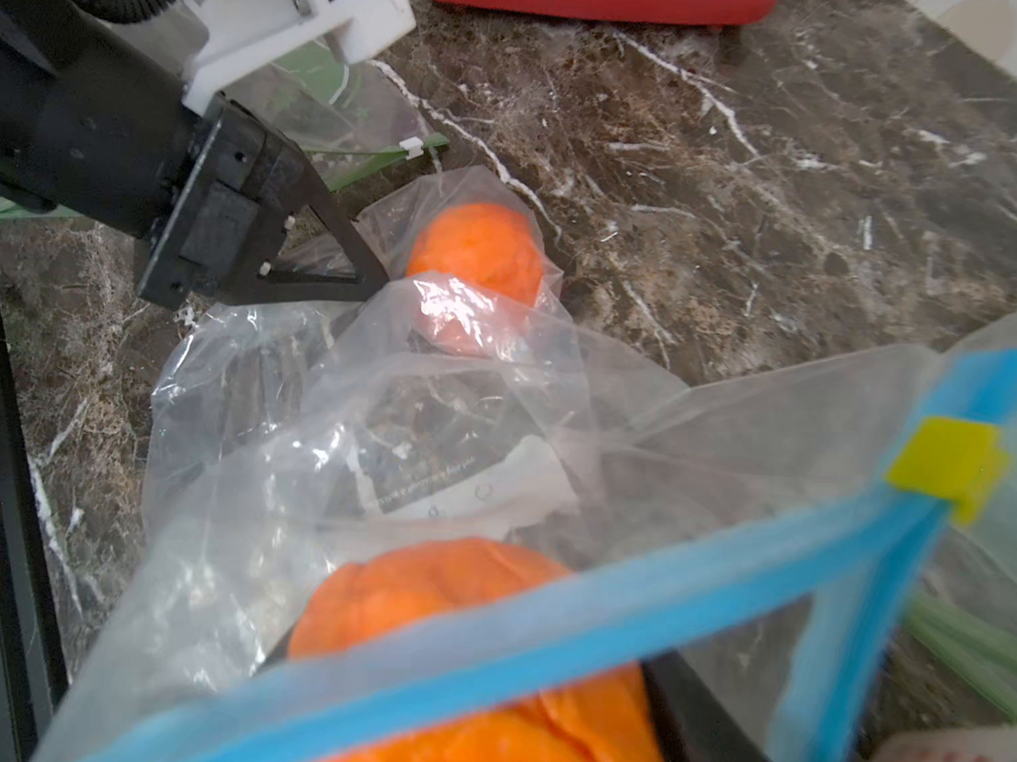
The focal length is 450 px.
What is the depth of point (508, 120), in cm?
33.3
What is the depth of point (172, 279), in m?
0.148
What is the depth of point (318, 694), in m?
0.072
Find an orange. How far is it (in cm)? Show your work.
Position in the image: (476, 243)
Opposite edges: (421, 232), (542, 263)
Size in pixels = sqrt((542 - 421)^2 + (263 - 232)^2) = 125 px
Physical size: about 6.4 cm
Distance = focal length * physical size / size in pixels = 450 * 6.4 / 125 = 23.0 cm
